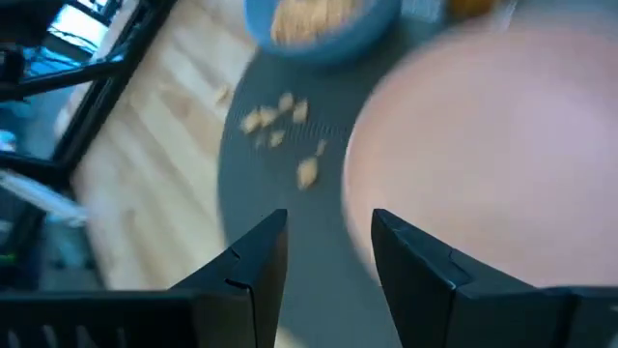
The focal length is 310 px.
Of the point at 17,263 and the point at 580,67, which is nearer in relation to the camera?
the point at 580,67

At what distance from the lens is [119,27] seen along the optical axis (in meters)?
0.55

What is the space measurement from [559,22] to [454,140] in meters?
0.10

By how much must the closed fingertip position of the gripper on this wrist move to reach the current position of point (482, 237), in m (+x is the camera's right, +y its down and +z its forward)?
(0.106, 0.024, 0.099)

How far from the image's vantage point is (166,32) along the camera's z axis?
1.640 feet

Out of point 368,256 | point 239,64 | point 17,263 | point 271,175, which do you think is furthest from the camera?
point 17,263

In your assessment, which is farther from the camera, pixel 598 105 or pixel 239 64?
pixel 239 64

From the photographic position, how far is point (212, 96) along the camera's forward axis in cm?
40.0

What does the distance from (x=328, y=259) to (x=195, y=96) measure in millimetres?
289

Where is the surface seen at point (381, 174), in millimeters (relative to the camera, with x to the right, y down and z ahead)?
(60, 1, 255)

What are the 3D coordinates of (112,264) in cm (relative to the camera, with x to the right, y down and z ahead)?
(-27.5, 12.8, 43.7)

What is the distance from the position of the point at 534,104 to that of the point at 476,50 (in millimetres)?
54

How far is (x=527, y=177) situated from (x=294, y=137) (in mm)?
196

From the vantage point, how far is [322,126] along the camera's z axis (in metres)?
0.30

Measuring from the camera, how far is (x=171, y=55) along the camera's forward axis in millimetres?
477

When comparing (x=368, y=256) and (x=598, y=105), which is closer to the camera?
(x=598, y=105)

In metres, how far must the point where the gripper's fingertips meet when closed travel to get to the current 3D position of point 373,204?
0.15

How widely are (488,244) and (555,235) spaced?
0.04 m

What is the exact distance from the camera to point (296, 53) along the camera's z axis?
0.809 ft

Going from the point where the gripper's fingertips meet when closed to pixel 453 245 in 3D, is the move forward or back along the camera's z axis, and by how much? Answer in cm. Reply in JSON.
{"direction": "forward", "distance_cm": 10.8}

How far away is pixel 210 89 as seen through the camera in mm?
406

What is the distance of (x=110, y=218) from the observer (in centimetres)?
46.5

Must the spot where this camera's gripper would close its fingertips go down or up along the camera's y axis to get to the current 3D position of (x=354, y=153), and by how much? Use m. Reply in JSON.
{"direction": "up", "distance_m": 0.035}

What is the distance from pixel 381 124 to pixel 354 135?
25mm

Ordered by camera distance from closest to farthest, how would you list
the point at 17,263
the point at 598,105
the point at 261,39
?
the point at 598,105, the point at 261,39, the point at 17,263

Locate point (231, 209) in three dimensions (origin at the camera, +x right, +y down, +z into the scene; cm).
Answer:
(-8.3, 3.8, 33.7)

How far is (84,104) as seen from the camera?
0.54m
